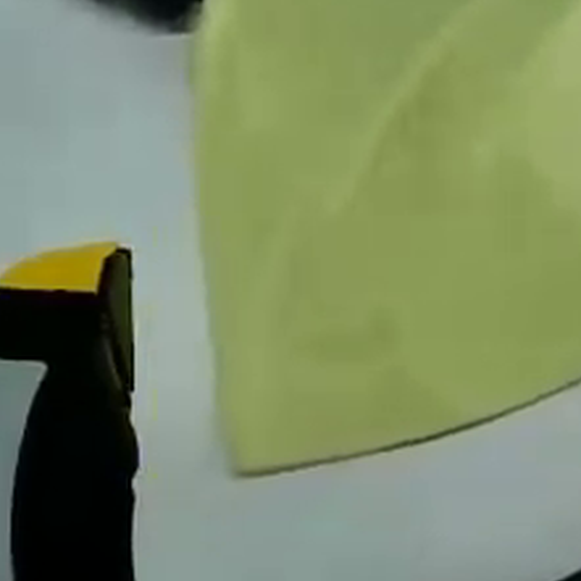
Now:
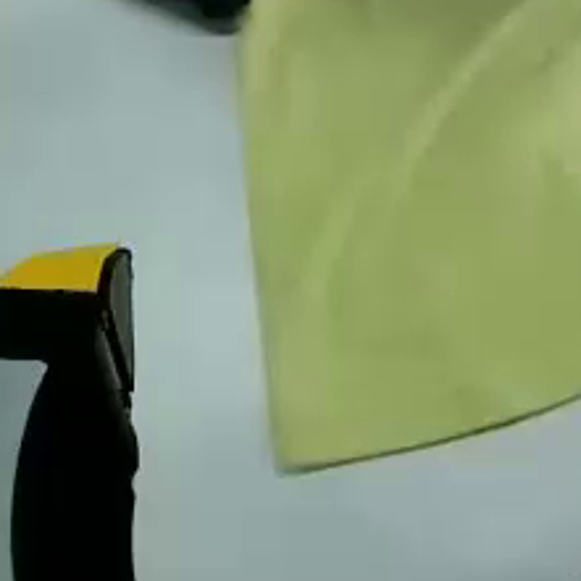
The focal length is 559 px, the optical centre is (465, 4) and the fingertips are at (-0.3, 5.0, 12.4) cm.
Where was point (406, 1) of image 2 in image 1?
out of view
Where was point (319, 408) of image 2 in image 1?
[272, 411]
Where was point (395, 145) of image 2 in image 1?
[350, 144]
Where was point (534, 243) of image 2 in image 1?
[491, 242]
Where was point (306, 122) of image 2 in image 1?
[257, 121]
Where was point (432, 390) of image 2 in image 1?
[388, 393]
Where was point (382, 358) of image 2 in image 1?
[335, 361]
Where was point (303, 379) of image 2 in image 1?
[256, 383]
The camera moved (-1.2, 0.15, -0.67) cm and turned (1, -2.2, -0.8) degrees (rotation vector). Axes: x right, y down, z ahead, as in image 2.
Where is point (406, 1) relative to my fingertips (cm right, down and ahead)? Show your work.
In image 1: out of view, so can't triangulate
Depth: about 32.1 cm
Right of the camera = (x - centre x) * depth / focal length = (406 - 465) * 32.1 / 559 = -3.4 cm
Down from the camera = (y - centre y) * depth / focal length = (1 - 4) * 32.1 / 559 = -0.2 cm
From the fingertips = (right, down, depth) - fingertips = (-3.4, -0.2, 32.1) - (-0.3, 5.0, 12.4) = (-3.1, -5.2, 19.7) cm
Would the fingertips close on that exact spot? no
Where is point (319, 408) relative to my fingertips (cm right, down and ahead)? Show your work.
In image 1: (272, 411)
Lens distortion: too large to triangulate
Depth: about 15.0 cm
Right of the camera: about -5.0 cm
Down from the camera: about 13.8 cm
From the fingertips = (right, down, depth) - fingertips = (-5.0, 13.8, 15.0) - (-0.3, 5.0, 12.4) = (-4.7, 8.8, 2.6) cm
Would the fingertips close on that exact spot? no
